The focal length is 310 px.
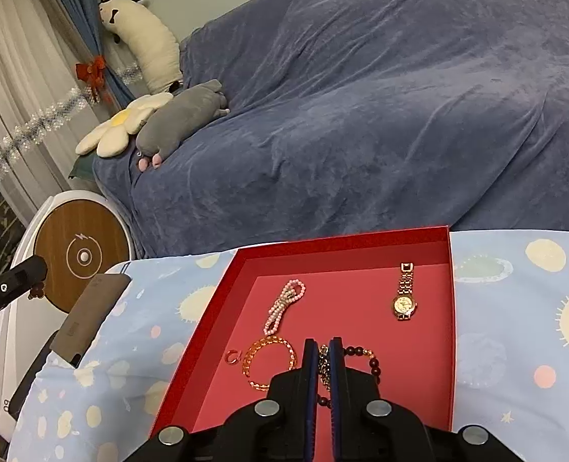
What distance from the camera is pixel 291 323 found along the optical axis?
315 millimetres

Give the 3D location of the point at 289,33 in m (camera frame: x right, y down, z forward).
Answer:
(-0.006, -0.804, 1.079)

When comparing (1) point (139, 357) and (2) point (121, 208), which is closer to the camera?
(1) point (139, 357)

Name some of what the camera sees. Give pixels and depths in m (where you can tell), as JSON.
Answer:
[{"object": "pink bead strand", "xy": [283, 303]}, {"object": "red tray", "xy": [447, 291]}, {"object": "blue sofa cover", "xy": [424, 105], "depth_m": 0.637}, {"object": "gold chain", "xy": [324, 368]}]

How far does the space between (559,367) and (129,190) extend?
4.497ft

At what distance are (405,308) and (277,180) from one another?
0.657m

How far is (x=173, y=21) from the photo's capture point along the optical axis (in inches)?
57.53

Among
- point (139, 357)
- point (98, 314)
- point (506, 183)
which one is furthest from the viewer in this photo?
point (506, 183)

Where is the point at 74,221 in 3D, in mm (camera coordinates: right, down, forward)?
(-822, -62, 1016)

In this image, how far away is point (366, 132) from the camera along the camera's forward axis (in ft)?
2.314

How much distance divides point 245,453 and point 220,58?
159.0 centimetres

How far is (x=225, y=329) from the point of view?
331 millimetres

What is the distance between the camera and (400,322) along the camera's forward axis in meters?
0.259

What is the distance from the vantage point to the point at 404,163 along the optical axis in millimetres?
681

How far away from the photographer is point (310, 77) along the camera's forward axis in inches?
41.20

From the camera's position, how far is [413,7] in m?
0.803

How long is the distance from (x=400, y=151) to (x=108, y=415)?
0.756 metres

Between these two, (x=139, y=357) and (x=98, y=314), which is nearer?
(x=139, y=357)
